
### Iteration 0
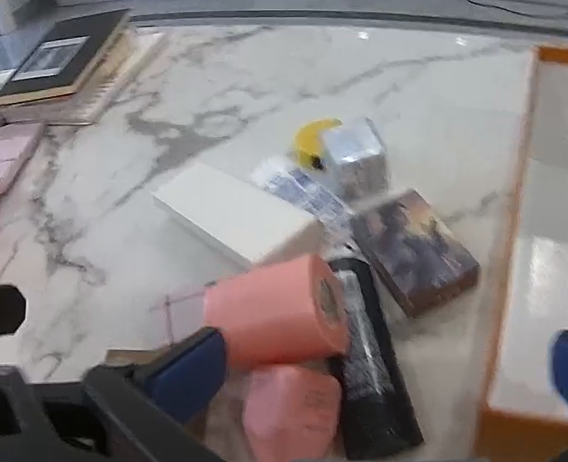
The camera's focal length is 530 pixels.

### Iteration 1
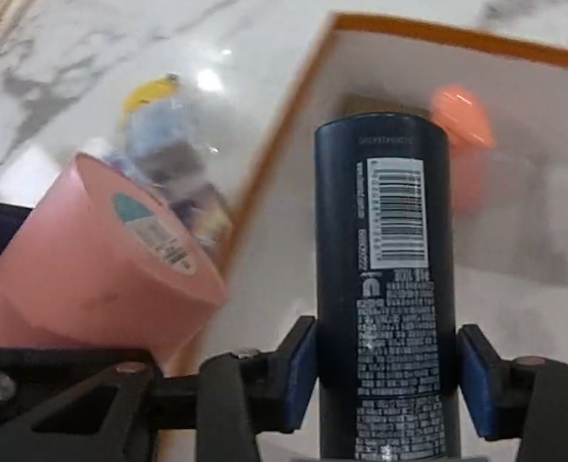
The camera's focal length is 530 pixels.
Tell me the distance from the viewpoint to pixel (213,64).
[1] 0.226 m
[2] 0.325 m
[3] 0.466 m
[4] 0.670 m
[3]
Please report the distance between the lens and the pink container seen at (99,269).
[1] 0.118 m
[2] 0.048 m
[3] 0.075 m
[1]
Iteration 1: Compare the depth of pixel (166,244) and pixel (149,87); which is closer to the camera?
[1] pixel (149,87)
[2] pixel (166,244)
[2]
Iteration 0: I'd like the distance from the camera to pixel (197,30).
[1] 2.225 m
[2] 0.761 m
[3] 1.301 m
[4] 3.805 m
[2]
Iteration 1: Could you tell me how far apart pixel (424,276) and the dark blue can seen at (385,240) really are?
0.013 m
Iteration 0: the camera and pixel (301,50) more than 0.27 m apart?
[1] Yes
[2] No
[1]
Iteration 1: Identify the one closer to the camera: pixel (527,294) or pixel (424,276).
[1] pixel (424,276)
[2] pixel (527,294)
[1]
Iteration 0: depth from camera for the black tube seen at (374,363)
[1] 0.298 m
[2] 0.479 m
[1]
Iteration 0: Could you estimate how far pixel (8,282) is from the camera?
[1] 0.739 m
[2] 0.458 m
[2]
